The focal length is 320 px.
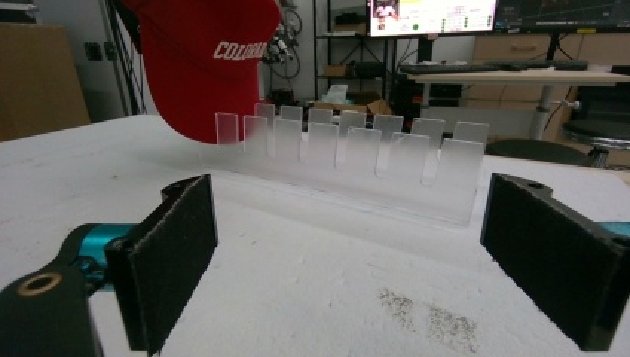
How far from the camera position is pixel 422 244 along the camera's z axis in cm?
22.8

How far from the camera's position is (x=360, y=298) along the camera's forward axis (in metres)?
0.181

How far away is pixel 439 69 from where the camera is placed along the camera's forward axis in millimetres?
1404

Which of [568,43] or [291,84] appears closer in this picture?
[568,43]

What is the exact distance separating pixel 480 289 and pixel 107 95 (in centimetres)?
236.3

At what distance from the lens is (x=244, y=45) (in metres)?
0.312

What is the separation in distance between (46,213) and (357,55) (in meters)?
3.270

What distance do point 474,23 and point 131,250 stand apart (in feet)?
5.936

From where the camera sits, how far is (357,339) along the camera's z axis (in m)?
0.156

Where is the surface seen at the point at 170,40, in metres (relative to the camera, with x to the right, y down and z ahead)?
(-0.129, -0.124, 0.288)

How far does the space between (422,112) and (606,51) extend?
1085mm

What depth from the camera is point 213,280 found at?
19.7 cm

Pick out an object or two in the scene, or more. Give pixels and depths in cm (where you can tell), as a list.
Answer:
- clear acrylic slotted rack [357, 159]
- red fabric cap [204, 63]: 30.3 cm

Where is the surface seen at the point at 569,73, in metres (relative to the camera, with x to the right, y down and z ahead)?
(0.993, -0.409, 1.241)

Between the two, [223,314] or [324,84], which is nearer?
[223,314]

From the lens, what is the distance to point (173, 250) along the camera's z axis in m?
0.073

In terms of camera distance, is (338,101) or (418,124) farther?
(338,101)

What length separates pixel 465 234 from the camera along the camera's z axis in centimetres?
23.8
